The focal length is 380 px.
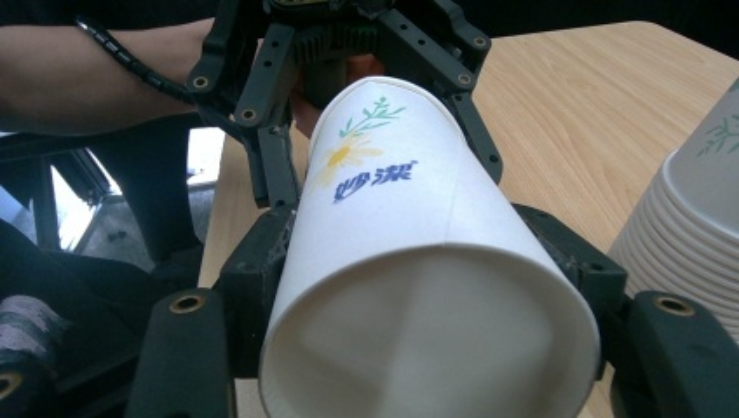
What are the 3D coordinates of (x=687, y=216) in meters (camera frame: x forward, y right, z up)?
(0.151, 0.128, -0.003)

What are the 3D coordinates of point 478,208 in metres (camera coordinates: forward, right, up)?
(0.070, 0.020, 0.000)

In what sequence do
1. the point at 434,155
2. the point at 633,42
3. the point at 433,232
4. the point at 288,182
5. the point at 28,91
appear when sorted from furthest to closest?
1. the point at 633,42
2. the point at 28,91
3. the point at 288,182
4. the point at 434,155
5. the point at 433,232

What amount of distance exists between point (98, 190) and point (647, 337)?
5.271ft

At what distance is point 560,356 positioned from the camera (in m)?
0.073

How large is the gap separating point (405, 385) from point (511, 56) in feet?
1.674

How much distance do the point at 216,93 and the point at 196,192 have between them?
126.7 centimetres

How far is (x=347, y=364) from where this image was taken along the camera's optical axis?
7.4 centimetres

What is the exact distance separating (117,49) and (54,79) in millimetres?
57

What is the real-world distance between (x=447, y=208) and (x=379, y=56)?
0.115 metres

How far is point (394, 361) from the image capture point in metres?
0.074

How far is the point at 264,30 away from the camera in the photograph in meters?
0.158

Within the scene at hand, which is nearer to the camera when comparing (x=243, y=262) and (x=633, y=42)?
(x=243, y=262)

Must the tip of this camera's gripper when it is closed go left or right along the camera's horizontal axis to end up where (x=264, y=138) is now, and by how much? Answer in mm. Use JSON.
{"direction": "left", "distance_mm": 42}

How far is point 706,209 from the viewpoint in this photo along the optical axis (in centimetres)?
14.5

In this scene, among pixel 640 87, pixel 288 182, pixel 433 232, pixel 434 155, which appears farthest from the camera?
pixel 640 87

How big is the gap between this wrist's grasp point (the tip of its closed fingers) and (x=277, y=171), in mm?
41

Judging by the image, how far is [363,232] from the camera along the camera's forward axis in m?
0.065

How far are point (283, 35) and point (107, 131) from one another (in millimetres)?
268

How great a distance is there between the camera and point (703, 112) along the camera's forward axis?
0.373 meters

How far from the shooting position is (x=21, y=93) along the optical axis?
28.4 cm

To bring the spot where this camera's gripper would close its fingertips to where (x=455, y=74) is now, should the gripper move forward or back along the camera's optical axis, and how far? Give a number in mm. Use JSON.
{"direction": "forward", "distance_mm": 26}

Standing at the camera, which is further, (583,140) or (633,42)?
(633,42)

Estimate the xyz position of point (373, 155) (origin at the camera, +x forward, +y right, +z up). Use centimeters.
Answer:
(8.4, 0.1, 1.2)

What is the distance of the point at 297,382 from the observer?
7.4 centimetres

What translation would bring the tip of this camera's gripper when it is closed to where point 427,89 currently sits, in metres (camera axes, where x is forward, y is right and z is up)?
(0.035, 0.014, 0.053)

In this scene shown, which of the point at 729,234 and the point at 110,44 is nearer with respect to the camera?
the point at 729,234
